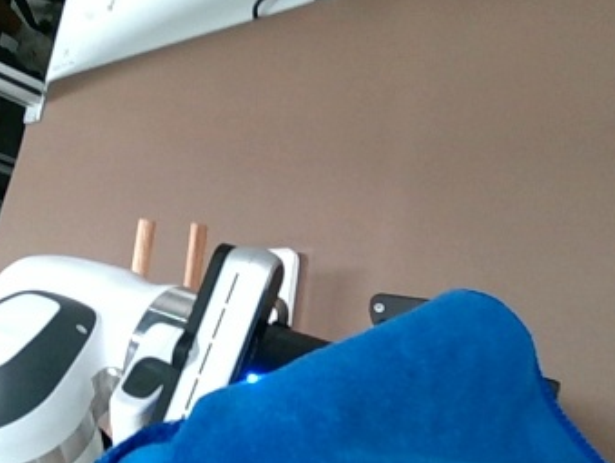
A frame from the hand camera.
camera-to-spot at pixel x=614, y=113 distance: 52.9cm.
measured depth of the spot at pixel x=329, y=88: 72.0cm.
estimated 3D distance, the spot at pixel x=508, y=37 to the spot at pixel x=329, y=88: 18.3cm.
